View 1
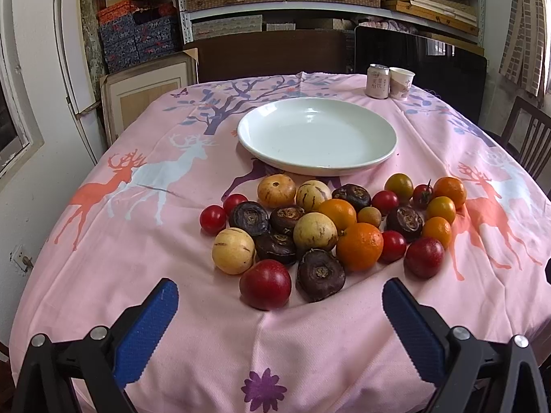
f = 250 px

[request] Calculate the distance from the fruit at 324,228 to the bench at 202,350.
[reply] The distance is about 143 millimeters.
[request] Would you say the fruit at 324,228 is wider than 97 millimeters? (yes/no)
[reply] No
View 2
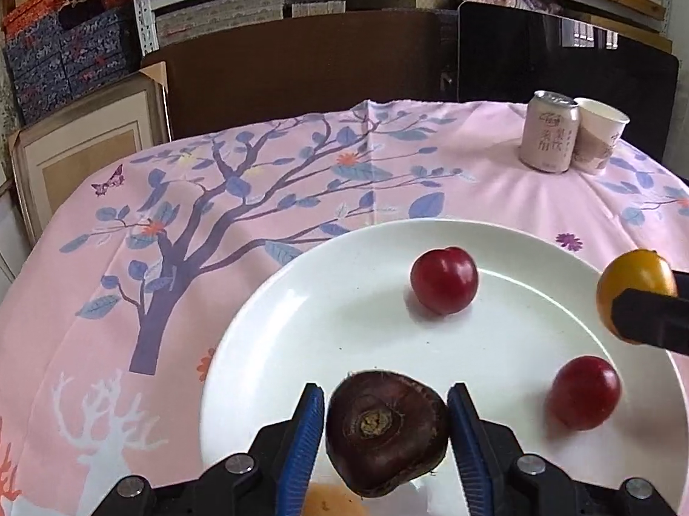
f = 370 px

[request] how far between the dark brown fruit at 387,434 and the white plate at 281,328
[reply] Around 117 millimeters, point to point.
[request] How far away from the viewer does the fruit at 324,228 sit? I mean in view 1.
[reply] It's about 214 millimeters away.
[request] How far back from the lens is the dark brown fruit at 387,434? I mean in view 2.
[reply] Roughly 106 millimeters from the viewpoint.
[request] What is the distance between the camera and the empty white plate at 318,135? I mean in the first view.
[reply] I'd estimate 407 millimeters.
